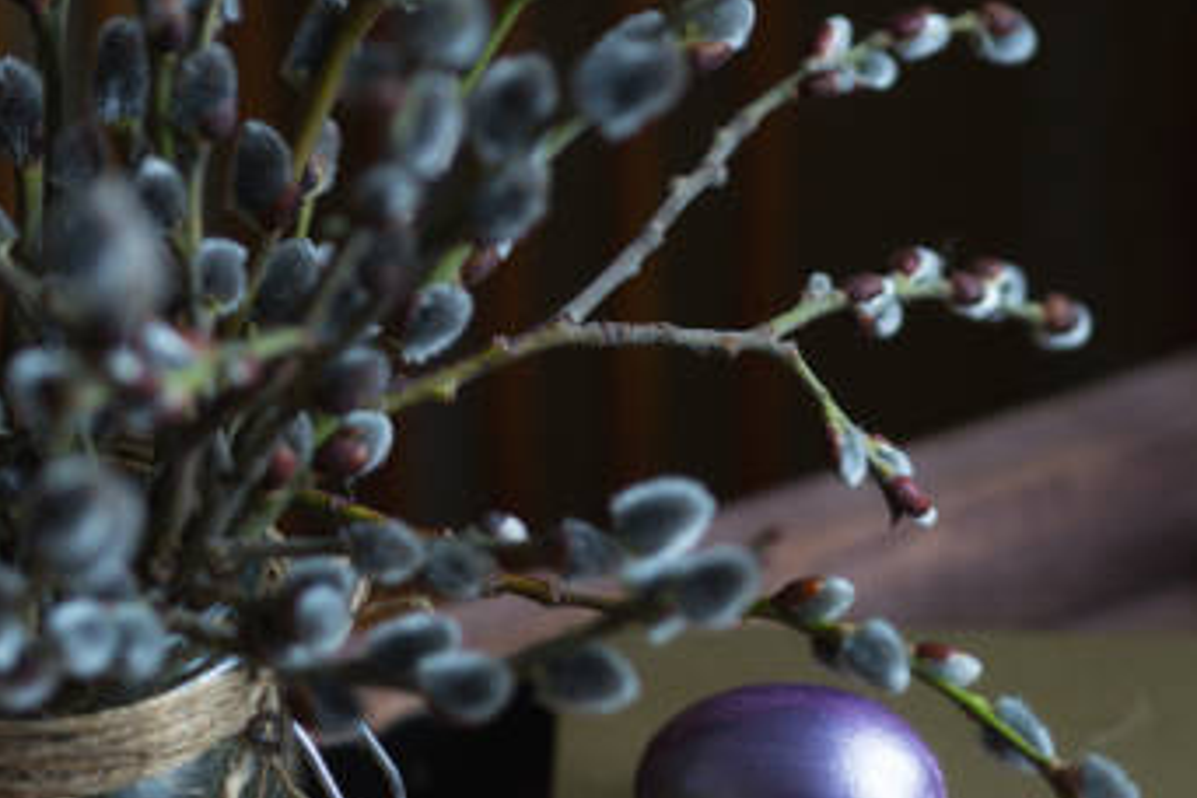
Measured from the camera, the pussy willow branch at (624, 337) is 64.6 cm away.
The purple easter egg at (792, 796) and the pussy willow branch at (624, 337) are 12.1 cm apart.
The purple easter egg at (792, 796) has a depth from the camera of 73.8 cm.
